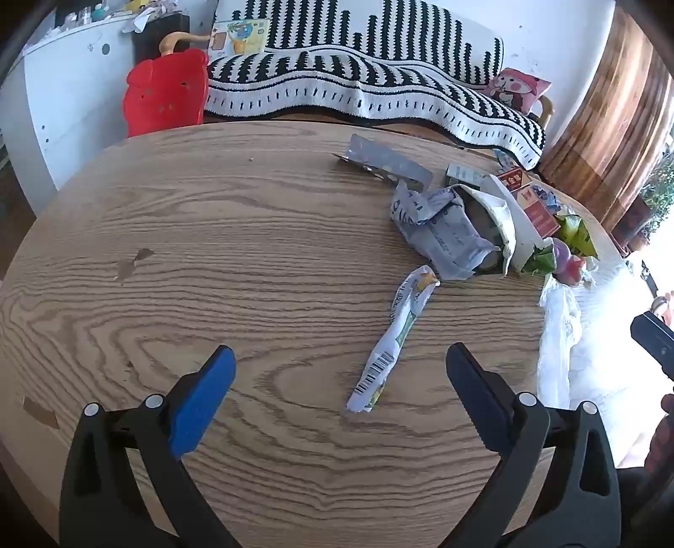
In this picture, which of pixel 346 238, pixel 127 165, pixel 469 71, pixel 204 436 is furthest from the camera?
pixel 469 71

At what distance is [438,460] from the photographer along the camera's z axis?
0.12m

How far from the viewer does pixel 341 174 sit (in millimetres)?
275

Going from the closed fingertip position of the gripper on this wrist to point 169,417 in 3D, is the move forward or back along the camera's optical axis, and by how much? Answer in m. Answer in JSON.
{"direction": "back", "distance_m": 0.073}

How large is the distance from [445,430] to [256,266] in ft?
0.57

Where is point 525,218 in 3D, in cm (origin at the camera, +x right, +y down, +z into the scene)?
(17.4, -5.1, 19.2)

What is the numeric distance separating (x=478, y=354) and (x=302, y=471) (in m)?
0.14

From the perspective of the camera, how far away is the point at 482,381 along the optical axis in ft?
0.25

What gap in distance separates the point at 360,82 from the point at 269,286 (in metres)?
0.81

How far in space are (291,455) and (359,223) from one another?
18.9 cm

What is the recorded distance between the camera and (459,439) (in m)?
0.13

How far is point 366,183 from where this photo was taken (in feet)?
0.89

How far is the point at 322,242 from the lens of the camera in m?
0.21

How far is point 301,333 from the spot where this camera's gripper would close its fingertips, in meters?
0.04

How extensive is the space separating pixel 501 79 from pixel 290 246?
1418mm

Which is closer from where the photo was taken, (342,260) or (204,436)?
(204,436)

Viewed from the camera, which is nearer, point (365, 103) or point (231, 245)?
point (231, 245)

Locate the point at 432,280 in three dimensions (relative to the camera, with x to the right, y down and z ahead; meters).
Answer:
(0.067, 0.005, 0.177)

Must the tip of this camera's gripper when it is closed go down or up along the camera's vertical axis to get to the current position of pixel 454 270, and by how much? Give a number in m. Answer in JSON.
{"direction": "up", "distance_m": 0.037}

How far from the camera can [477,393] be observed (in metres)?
0.08

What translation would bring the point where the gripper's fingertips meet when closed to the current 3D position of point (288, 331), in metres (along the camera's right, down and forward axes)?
(-0.032, 0.002, 0.032)

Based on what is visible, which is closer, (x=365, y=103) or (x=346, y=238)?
(x=346, y=238)

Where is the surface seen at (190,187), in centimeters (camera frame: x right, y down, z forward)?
(-15.8, -9.1, 23.4)

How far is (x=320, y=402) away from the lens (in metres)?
0.14

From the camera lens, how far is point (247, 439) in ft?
0.39

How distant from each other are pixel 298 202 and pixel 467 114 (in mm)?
882

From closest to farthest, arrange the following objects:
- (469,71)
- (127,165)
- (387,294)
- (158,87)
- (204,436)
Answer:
(204,436), (387,294), (127,165), (158,87), (469,71)
